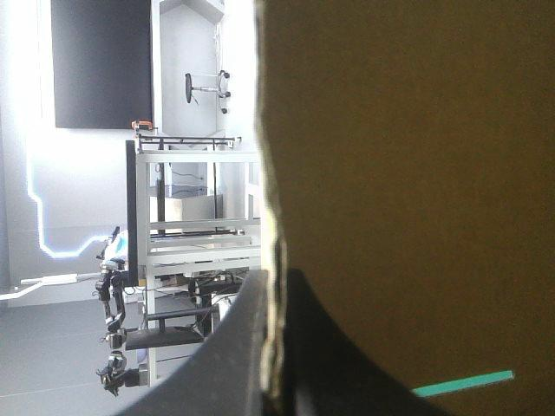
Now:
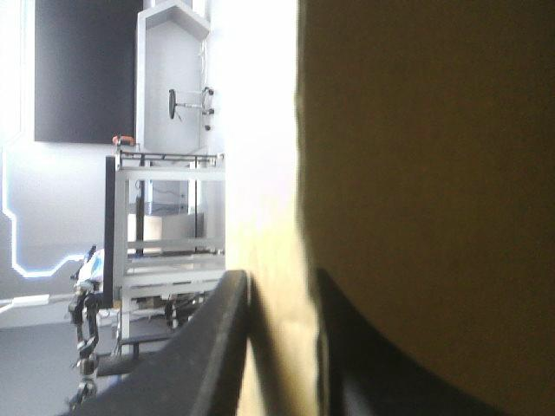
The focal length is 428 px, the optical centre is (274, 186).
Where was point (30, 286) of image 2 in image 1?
[58, 265]
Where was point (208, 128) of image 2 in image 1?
[225, 111]
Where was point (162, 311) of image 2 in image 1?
[186, 288]
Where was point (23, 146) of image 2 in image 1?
[46, 132]
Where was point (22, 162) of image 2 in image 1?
[46, 148]
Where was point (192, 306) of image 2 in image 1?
[214, 283]
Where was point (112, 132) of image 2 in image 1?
[131, 117]
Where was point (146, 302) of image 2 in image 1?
[170, 279]
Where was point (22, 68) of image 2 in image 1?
[41, 55]
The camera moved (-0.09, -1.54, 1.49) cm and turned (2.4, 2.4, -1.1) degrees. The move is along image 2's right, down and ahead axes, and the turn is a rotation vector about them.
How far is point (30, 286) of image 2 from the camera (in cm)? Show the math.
Match in image 1: (58, 265)
Lens distortion: small
With the camera's turn undone = (58, 265) rotated by (-2.4, -2.4, 1.1) degrees = (31, 281)
Disparity in y = 281 - 286 = -5 px, too small to triangulate
Depth by eye ≈ 480.6 cm
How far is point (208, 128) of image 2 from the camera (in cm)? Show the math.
Match in image 1: (225, 111)
Lens distortion: small
With the camera's turn undone = (225, 111) rotated by (-2.4, -2.4, 1.1) degrees = (208, 128)
Disparity in x = 208 - 208 = 0 px, too small to triangulate
Depth by eye ≈ 609.0 cm
